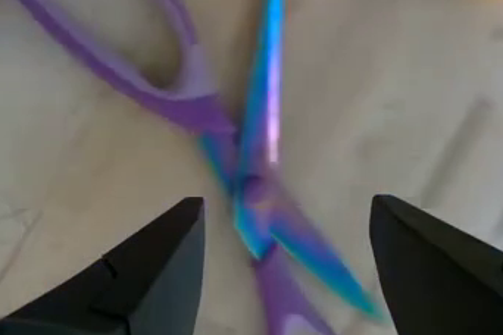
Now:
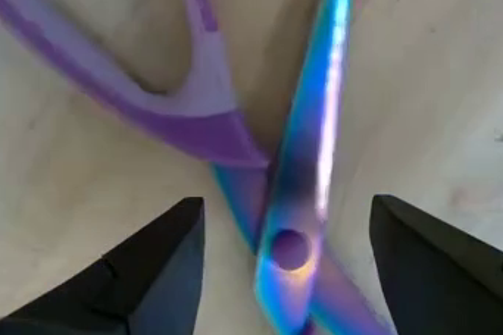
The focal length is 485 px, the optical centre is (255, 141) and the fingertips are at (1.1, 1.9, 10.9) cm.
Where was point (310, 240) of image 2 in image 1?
[268, 183]
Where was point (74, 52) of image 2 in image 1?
[104, 59]
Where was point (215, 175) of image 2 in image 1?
[200, 138]
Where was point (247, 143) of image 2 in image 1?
[221, 117]
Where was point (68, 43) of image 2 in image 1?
[100, 53]
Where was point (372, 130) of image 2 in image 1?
[303, 106]
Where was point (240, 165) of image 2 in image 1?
[216, 131]
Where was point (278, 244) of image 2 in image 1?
[246, 186]
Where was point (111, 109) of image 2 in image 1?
[129, 97]
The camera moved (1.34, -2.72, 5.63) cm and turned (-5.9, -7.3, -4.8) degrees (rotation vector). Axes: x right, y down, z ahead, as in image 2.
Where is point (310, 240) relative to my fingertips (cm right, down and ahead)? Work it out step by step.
Match in image 1: (268, 183)
Lens distortion: small
Corrected for the turn = (268, 183) rotated by (5.9, 7.3, 4.8) degrees = (329, 137)
Shift in y = 137 − 240 = -103 px
Pixels from centre = 137 − 141 = -4 px
Depth = (focal length × move down − pixels from centre × move ahead) / shift = (485 × (-2.72) − (-4) × 5.63) / (-103) = (-1319.2 − (-22.52)) / (-103) = -1296.68 / (-103) = 12.6 cm
Right of the camera = (x − centre x) × depth / focal length = (310 − 255) × 12.6 / 485 = 1.4 cm
Down from the camera = (y − centre y) × depth / focal length = (240 − 141) × 12.6 / 485 = 2.6 cm
From the fingertips = (right, down, depth) − fingertips = (1.4, 2.6, 12.6) − (1.1, 1.9, 10.9) = (0.3, 0.7, 1.7) cm
If I closed now, would that point be between the fingertips? maybe
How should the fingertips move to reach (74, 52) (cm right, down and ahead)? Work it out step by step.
Match in image 1: (104, 59)
Lens distortion: small
Corrected for the turn = (104, 59) rotated by (5.9, 7.3, 4.8) degrees = (176, 0)
Shift in x = 176 − 74 = 102 px
Pixels from centre = 176 − 255 = -79 px
Depth = (focal length × move right − pixels from centre × move ahead) / shift = (485 × 1.34 − (-79) × 5.63) / 102 = (649.9 − (-444.77)) / 102 = 1094.67 / 102 = 10.7 cm
Right of the camera = (x − centre x) × depth / focal length = (74 − 255) × 10.7 / 485 = -4.0 cm
Down from the camera = (y − centre y) × depth / focal length = (52 − 141) × 10.7 / 485 = -2.0 cm
From the fingertips = (right, down, depth) − fingertips = (-4.0, -2.0, 10.7) − (1.1, 1.9, 10.9) = (-5.1, -3.9, -0.2) cm
If I closed now, would that point be between the fingertips? no
